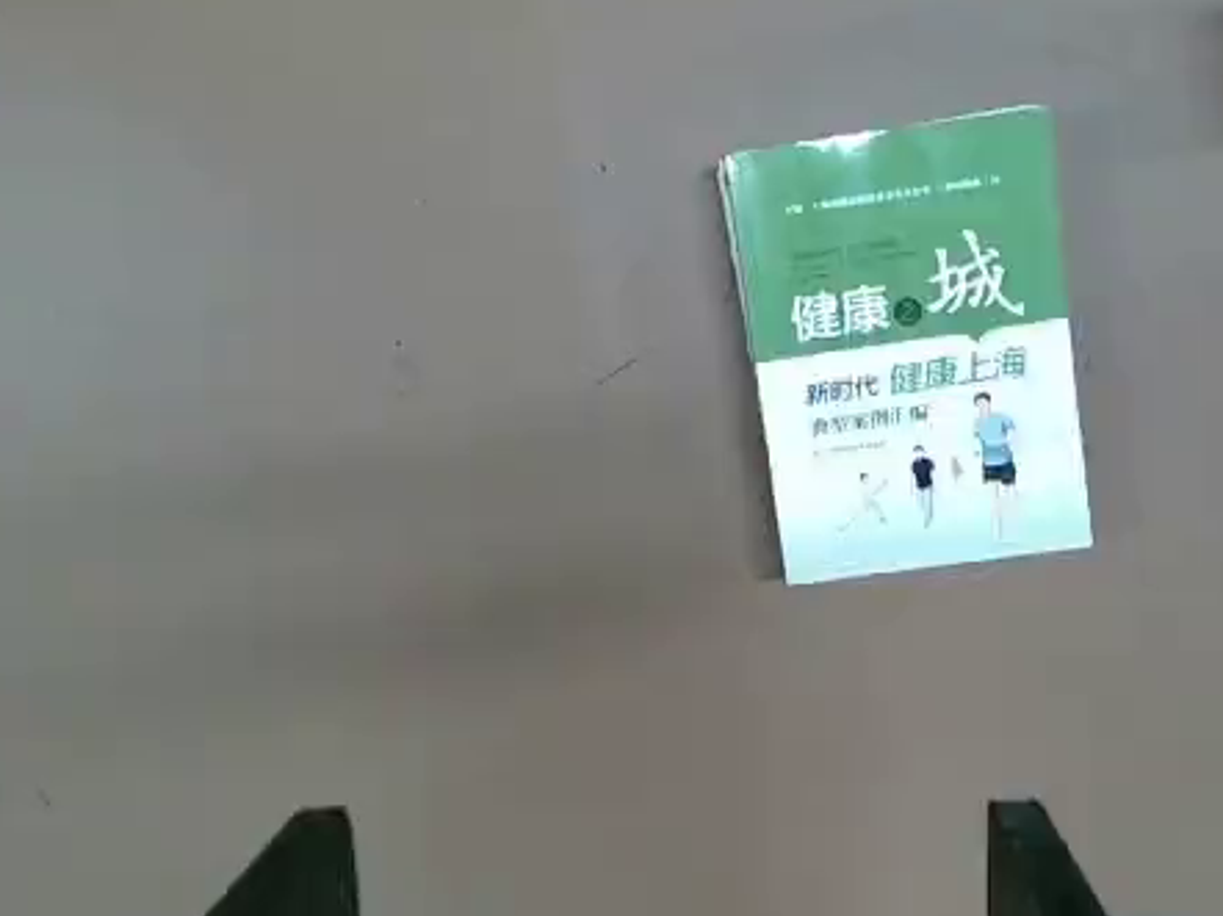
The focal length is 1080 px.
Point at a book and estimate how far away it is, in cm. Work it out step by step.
Position in the image: (897, 250)
Edges: (882, 131), (940, 565)
Apparent size = √((940 − 882)² + (565 − 131)²) = 438 px
Real size ≈ 23.9 cm
Depth = focal length × real size ÷ apparent size = 1080 × 23.9 ÷ 438 = 58.9 cm
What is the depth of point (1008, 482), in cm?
59.6
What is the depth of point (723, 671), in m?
0.652
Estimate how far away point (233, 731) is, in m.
0.655
